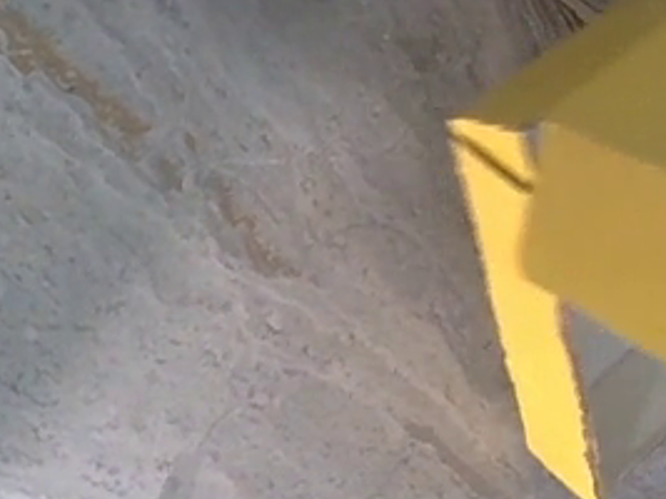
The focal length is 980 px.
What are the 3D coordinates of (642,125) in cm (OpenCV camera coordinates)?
(5.5, -2.2, 17.0)

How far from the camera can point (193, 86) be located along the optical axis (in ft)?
0.81

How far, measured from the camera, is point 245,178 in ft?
0.83

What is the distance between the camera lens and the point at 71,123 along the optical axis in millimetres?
236

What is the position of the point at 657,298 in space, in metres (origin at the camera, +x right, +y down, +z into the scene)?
(0.058, 0.009, 0.171)

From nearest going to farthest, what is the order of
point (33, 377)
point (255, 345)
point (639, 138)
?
point (639, 138) → point (33, 377) → point (255, 345)

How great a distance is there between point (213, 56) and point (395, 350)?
0.10 metres

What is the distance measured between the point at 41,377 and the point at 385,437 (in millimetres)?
97

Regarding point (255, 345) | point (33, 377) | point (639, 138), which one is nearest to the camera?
point (639, 138)

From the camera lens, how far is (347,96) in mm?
262

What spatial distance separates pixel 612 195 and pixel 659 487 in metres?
0.19

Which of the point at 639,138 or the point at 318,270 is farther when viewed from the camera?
the point at 318,270

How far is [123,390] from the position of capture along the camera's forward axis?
0.25 meters

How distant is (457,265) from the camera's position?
28.3 cm

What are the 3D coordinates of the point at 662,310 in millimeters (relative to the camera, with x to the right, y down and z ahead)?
(59, 11, 172)

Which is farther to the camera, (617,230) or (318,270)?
(318,270)

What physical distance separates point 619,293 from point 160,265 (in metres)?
0.12

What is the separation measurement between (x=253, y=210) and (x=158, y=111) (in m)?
0.04

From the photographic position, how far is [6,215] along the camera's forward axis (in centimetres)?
23.4

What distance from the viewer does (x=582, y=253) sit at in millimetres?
185

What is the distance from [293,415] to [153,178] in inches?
2.96

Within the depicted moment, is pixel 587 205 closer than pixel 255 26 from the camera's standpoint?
Yes

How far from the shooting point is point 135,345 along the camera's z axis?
0.823ft
